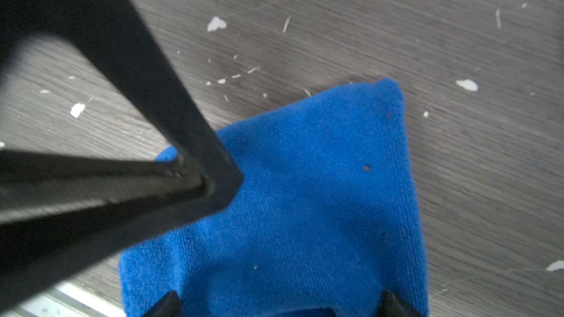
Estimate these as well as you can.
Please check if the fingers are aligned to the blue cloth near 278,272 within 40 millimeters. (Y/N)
Y.
